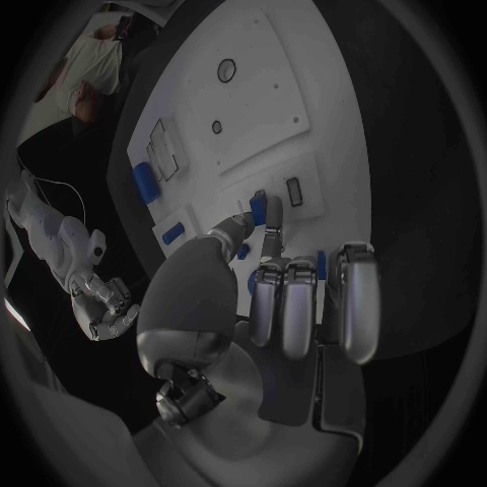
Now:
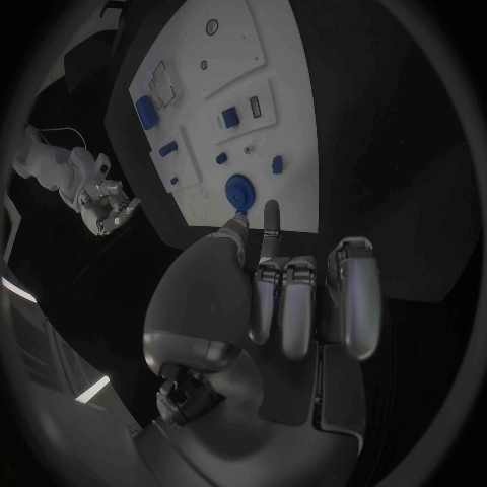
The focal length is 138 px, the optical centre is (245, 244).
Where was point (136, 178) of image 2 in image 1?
[140, 246]
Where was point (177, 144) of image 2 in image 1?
[183, 227]
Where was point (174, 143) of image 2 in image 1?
[180, 226]
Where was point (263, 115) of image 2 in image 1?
[305, 203]
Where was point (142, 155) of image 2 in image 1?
[145, 226]
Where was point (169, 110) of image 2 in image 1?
[173, 183]
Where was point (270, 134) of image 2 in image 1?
[311, 226]
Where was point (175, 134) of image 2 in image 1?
[181, 214]
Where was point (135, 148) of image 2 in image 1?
[137, 217]
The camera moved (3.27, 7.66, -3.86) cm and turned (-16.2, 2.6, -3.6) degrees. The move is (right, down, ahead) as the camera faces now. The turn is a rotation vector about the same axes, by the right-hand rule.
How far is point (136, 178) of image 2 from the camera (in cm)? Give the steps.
Match in image 1: (140, 246)
Lens distortion: too large to triangulate
Depth ≈ 41.7 cm
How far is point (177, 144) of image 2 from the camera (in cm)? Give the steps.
Match in image 1: (183, 227)
Lens distortion: too large to triangulate
Depth ≈ 23.4 cm
